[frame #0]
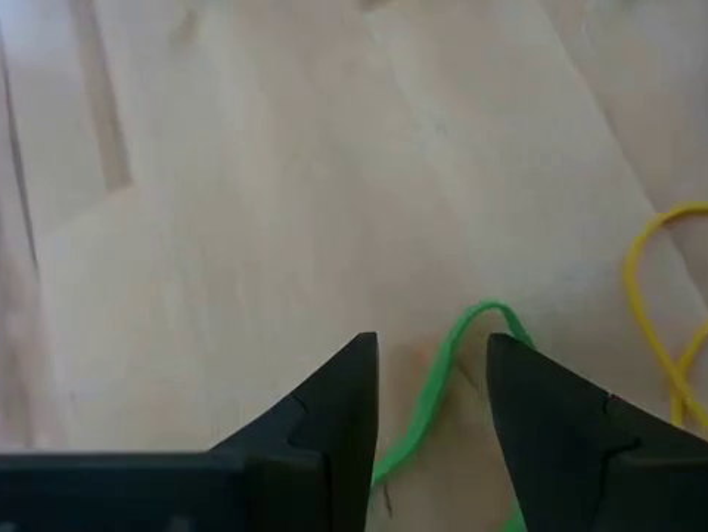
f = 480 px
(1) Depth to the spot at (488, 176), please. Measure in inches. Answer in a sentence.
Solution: Along the camera's viewing axis, the spot at (488, 176) is 4.6in out.
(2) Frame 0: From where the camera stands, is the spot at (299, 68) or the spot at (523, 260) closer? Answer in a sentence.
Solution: Looking at the spot at (299, 68) and the spot at (523, 260), the camera sits closer to the spot at (523, 260).
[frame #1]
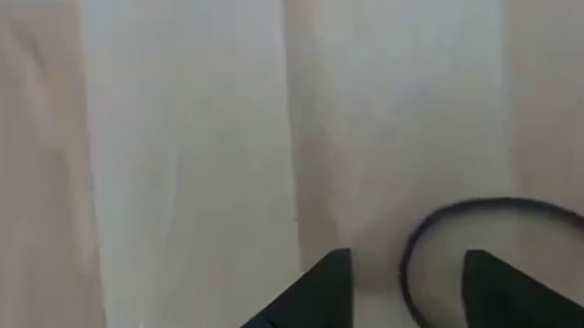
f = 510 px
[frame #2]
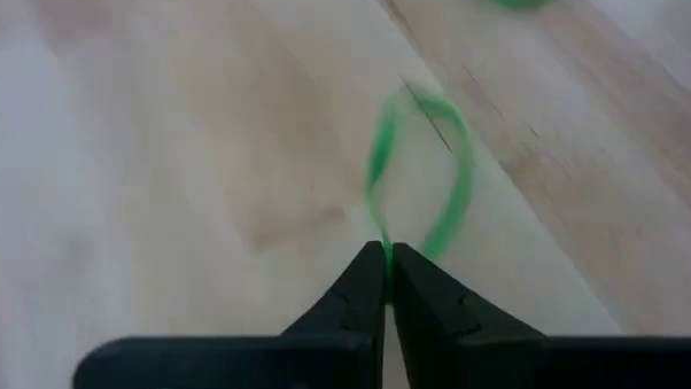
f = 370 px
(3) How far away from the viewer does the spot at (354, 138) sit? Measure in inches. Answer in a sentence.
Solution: Seen from the camera, the spot at (354, 138) lies at a depth of 5.3in.
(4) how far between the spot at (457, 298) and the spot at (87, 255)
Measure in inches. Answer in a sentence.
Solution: The distance from the spot at (457, 298) to the spot at (87, 255) is 4.9in.
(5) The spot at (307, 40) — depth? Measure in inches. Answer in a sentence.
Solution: From the look of it, the spot at (307, 40) is 5.9in from the camera.
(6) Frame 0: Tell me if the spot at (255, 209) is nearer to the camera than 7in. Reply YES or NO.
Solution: YES
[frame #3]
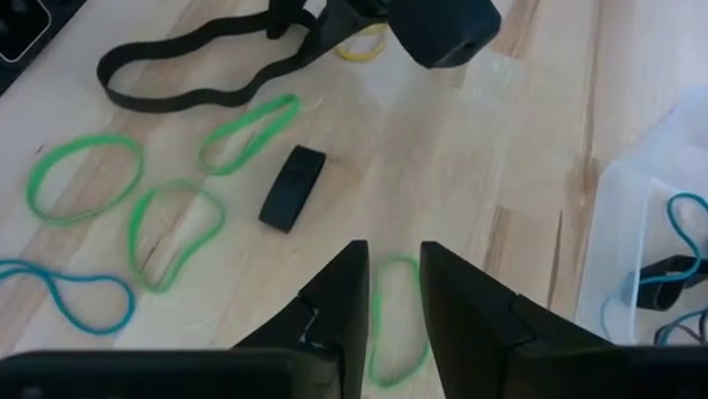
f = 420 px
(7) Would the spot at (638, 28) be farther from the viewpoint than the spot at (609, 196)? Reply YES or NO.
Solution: YES
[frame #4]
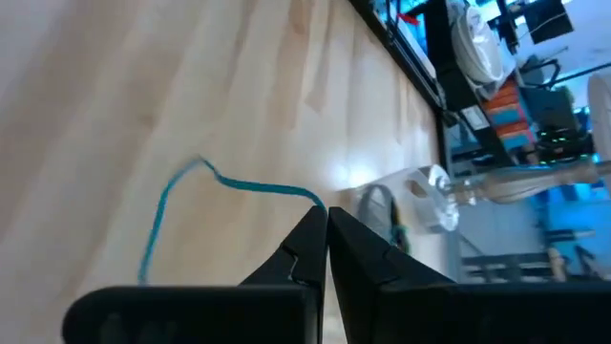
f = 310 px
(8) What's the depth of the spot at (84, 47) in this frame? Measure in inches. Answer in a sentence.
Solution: Looking through the camera, the spot at (84, 47) is about 7.9in away.
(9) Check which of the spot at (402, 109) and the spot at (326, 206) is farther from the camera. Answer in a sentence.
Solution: Of the spot at (402, 109) and the spot at (326, 206), the camera is farther from the spot at (402, 109).
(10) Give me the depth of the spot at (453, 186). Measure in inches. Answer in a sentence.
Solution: The distance between the lens and the spot at (453, 186) is 21.7in.
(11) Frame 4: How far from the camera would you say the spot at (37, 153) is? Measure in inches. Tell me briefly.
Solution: The scene depth at the spot at (37, 153) is 6.7in.
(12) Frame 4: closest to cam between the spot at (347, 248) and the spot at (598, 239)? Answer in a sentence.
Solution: Comparing the spot at (347, 248) with the spot at (598, 239), the nearer to the camera is the spot at (347, 248).
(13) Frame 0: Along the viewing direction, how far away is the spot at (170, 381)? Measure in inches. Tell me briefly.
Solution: The spot at (170, 381) lies at roughly 5.5in from the camera.
